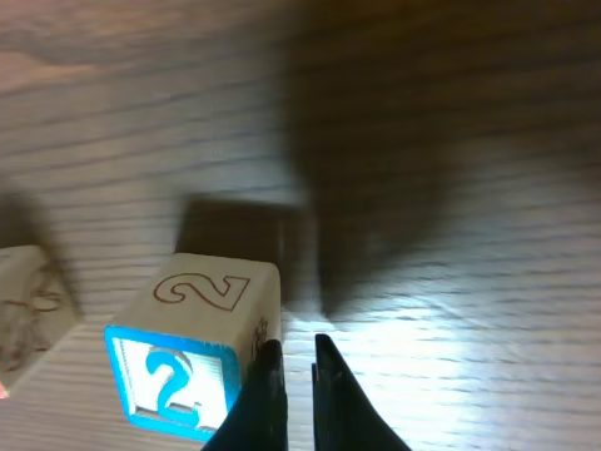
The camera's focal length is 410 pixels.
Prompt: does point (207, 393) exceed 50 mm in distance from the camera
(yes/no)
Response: yes

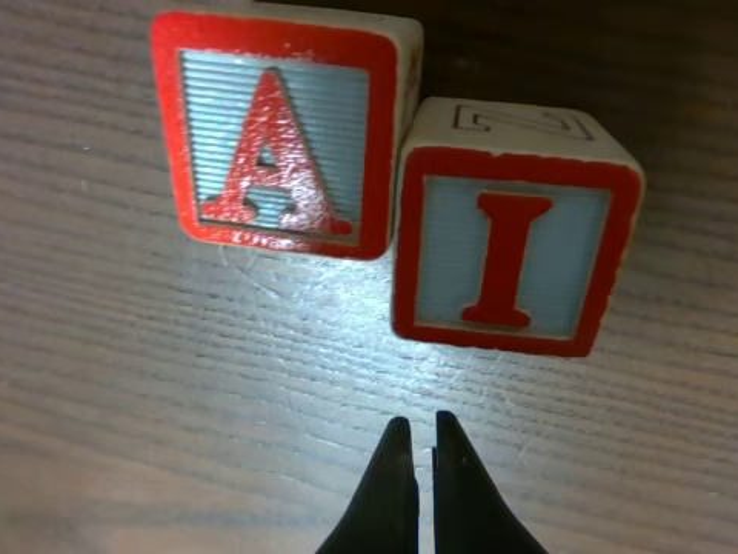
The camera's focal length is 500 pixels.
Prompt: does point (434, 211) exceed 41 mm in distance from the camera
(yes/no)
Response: yes

